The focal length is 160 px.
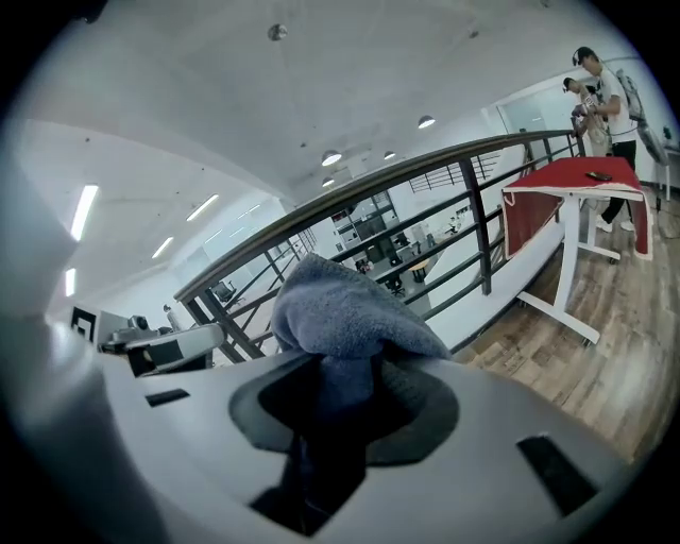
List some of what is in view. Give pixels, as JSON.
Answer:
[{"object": "cloth", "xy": [340, 308]}]

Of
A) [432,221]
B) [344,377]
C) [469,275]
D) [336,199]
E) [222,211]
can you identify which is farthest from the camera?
[432,221]

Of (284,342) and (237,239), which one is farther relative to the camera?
(237,239)

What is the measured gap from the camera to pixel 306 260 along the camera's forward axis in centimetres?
11.0

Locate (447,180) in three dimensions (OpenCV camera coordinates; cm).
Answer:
(444.9, -366.0, 547.8)

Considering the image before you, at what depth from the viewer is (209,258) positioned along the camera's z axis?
519.1 cm

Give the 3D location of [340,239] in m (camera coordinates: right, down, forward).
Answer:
(-0.015, -1.583, 8.842)

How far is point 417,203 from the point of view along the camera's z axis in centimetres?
820.1

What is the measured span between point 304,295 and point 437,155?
871 mm

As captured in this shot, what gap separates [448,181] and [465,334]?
7.31m

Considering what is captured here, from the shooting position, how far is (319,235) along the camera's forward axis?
8.68 meters

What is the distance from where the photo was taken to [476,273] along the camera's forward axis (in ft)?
8.79

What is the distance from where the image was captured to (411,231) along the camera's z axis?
8573 mm

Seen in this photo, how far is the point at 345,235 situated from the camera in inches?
354.74

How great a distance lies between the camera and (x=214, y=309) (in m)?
0.69

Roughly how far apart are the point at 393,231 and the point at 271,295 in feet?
2.10

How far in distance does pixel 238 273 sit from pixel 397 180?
247.13 inches

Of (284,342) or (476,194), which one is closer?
(284,342)
